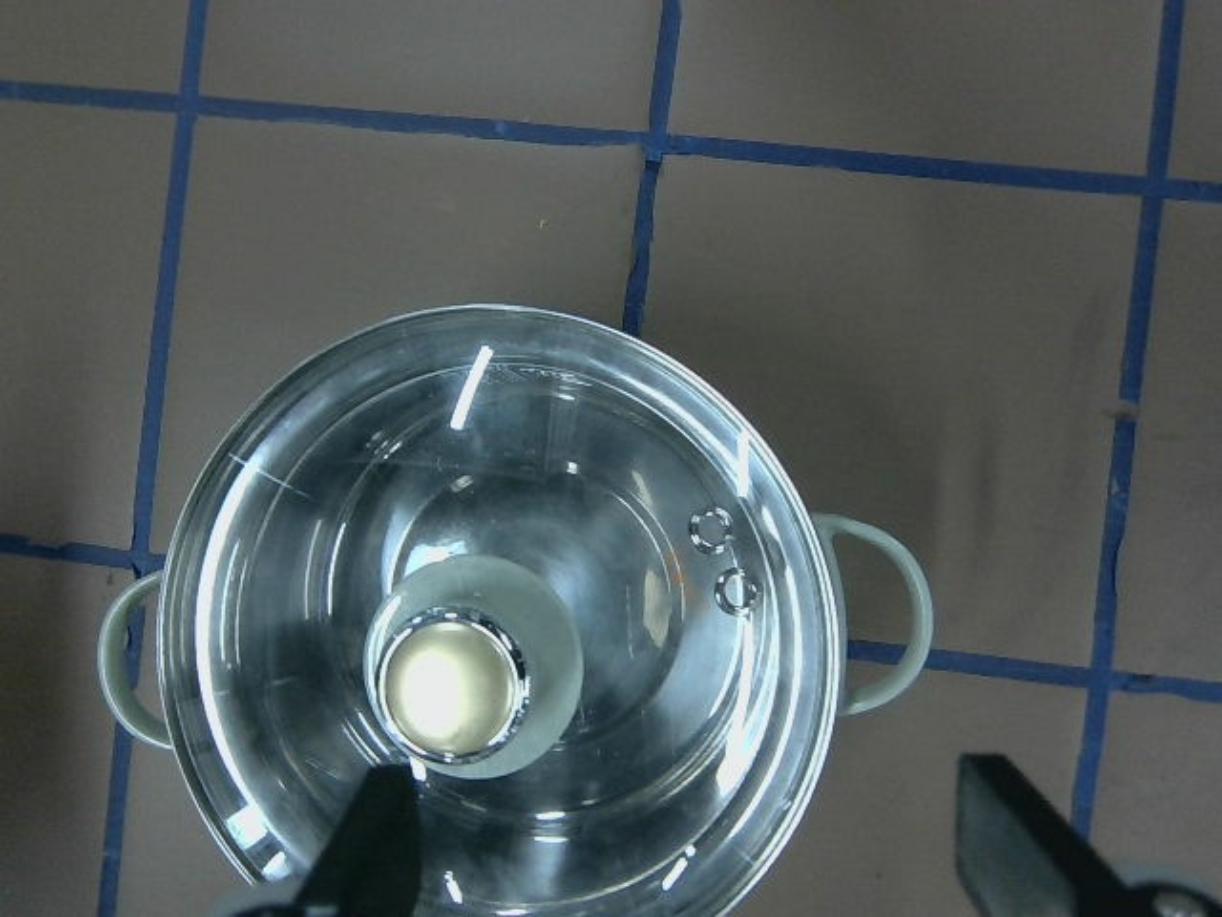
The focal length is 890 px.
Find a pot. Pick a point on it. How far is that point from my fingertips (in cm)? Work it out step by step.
Where the fingertips would meet: pixel (680, 778), depth ≈ 16.0 cm
Pot: pixel (510, 447), depth ≈ 40.3 cm
Forward = object depth − fingertip depth = 40.3 − 16.0 = 24.3 cm
Right of the fingertips ≈ -5.9 cm
Down from the fingertips ≈ -6.2 cm
Total distance = √(forward² + right² + down²) = √(24.3² + (-5.9)² + (-6.2)²) = 25.8 cm
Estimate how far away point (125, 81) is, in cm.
46.2
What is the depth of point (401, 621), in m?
0.266
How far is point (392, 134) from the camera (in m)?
0.452
